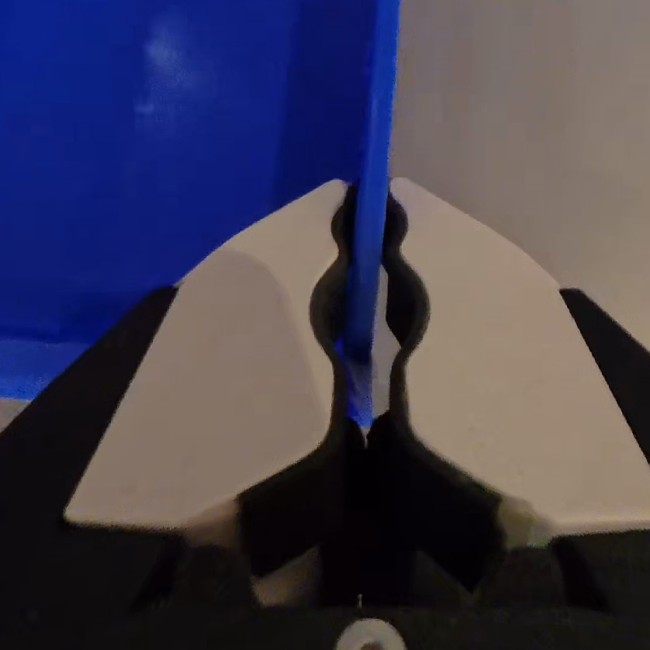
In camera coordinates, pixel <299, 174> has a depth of 21.3 cm.
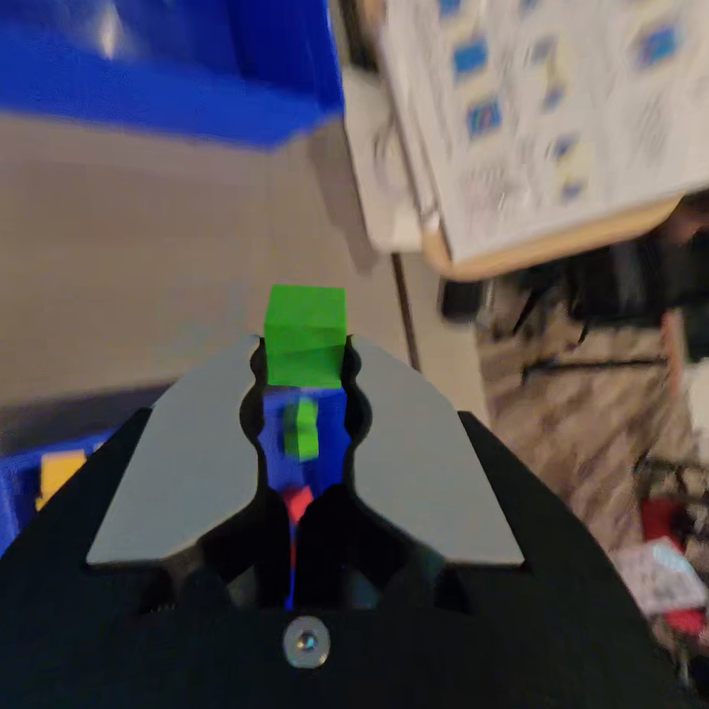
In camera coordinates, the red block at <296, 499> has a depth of 38.1 cm.
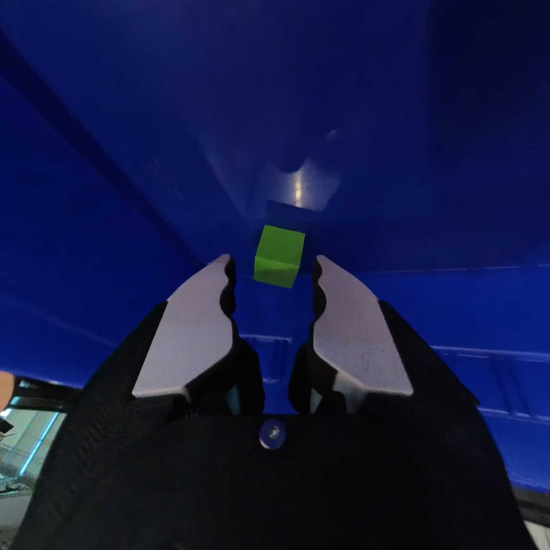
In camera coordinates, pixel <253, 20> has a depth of 7.1 cm.
